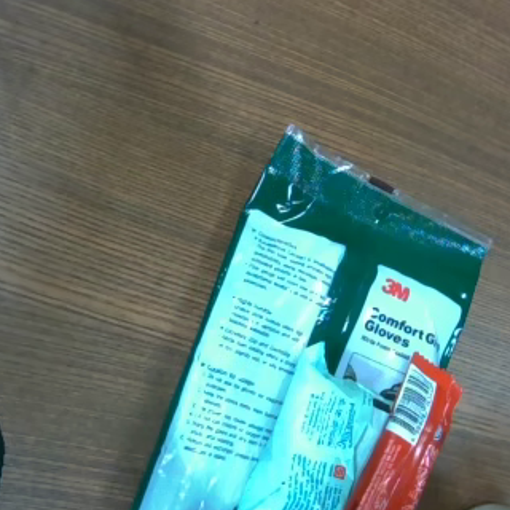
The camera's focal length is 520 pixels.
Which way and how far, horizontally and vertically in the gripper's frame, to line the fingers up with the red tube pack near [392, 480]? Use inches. Right: 2.0 in / down: 4.3 in
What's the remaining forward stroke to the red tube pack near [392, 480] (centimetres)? Approximately 8.0 cm
